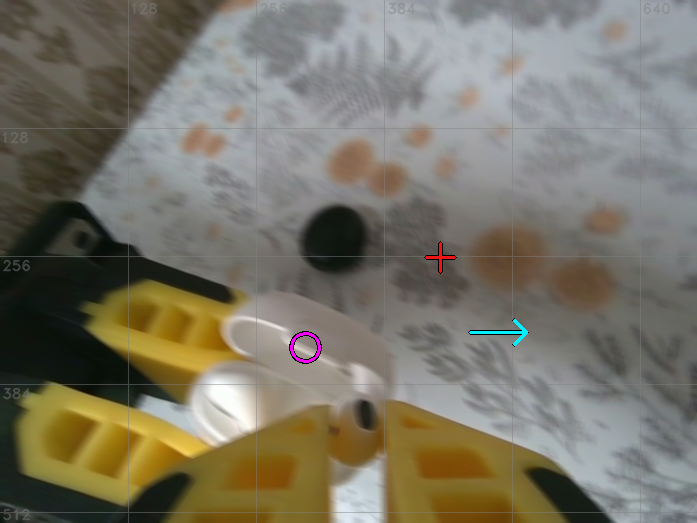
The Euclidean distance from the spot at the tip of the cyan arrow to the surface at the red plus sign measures 2.7 in.
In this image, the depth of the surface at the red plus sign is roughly 10.5 in.
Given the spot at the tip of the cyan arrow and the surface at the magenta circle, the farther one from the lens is the spot at the tip of the cyan arrow.
